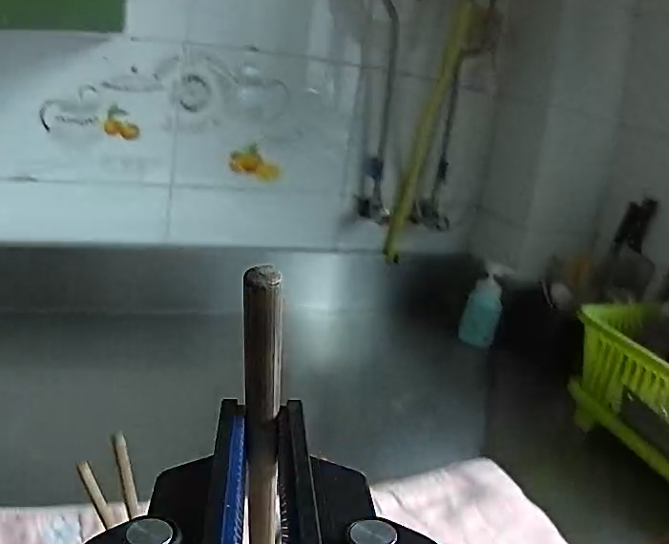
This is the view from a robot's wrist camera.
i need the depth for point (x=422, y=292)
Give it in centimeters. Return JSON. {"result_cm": 125.7}
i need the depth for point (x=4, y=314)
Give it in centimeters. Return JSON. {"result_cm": 90.1}
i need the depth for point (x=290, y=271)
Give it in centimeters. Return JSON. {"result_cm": 112.6}
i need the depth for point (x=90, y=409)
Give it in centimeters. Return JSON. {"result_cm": 70.5}
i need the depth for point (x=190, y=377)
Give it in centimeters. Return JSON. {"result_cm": 83.8}
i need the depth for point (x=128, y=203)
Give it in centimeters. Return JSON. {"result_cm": 97.4}
